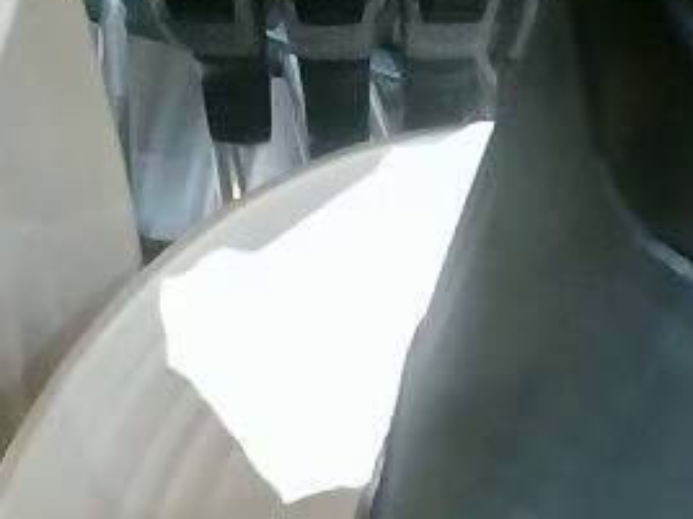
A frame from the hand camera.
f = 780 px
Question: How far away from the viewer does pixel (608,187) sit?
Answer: approximately 4.8 centimetres

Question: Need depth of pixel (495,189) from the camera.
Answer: approximately 5.6 centimetres

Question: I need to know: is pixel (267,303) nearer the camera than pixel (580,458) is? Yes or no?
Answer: no

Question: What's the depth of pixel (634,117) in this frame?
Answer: approximately 4.6 centimetres

